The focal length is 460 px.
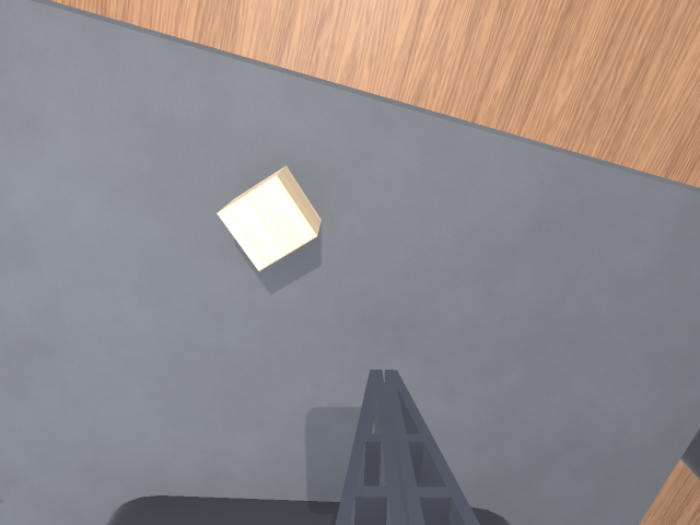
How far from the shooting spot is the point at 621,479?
0.256m

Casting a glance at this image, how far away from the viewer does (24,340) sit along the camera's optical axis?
227mm

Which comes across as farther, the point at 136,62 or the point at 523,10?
the point at 523,10

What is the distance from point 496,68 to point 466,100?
0.298 ft

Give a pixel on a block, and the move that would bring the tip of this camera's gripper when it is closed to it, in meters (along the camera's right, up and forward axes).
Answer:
(271, 219), offset (-0.039, 0.048, 0.059)

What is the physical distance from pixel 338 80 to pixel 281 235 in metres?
0.953

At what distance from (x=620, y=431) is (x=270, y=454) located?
188 millimetres

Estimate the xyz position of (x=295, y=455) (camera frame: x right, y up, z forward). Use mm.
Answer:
(-30, -105, 250)

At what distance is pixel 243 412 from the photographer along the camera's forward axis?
9.49 inches

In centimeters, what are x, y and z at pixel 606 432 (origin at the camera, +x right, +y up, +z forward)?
(13.7, -9.1, 24.5)

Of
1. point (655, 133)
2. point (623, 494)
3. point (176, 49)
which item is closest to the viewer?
point (176, 49)

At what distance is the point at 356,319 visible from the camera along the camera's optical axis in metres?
0.223

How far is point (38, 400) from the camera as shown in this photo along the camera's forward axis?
0.783 ft

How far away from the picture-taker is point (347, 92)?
0.618ft

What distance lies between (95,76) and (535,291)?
213 millimetres

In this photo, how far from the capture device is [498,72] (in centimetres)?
103.7

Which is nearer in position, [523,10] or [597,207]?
[597,207]

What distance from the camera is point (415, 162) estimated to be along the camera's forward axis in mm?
198
